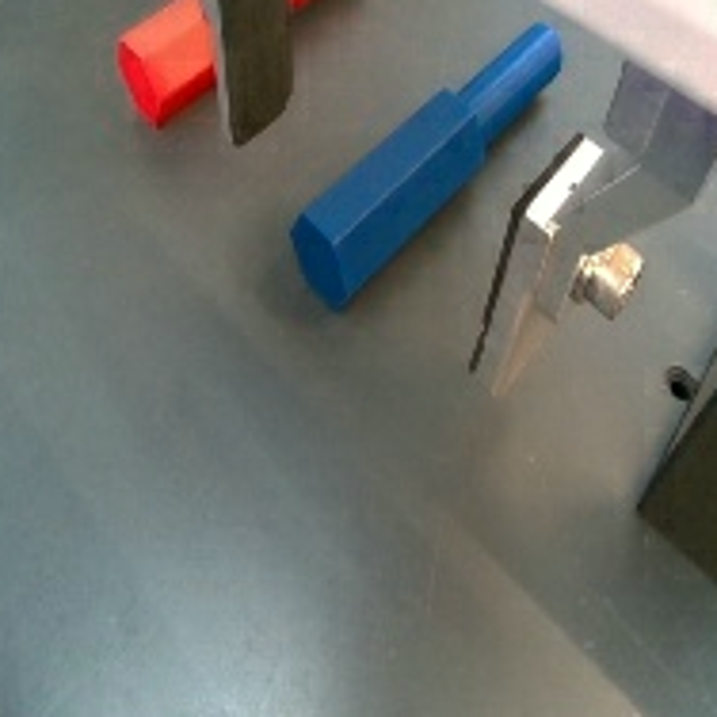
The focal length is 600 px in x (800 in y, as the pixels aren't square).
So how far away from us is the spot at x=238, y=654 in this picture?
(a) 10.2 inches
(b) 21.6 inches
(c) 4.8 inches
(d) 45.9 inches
(c) 4.8 inches
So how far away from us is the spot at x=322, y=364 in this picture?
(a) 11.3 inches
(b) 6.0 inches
(b) 6.0 inches
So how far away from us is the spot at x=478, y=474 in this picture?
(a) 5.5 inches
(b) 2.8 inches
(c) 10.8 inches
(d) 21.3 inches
(a) 5.5 inches
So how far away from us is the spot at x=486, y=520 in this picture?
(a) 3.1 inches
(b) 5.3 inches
(b) 5.3 inches
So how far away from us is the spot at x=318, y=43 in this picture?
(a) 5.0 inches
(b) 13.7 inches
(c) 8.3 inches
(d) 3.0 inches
(c) 8.3 inches
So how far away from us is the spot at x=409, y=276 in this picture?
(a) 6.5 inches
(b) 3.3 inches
(a) 6.5 inches
